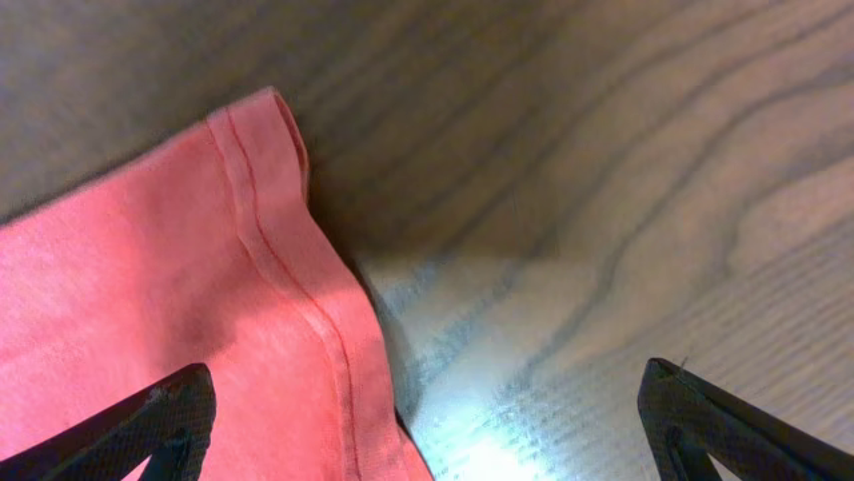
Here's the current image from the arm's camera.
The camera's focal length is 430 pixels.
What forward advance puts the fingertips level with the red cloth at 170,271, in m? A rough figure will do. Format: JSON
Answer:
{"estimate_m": 0.03}
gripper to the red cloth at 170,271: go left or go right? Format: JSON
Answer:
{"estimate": "left"}
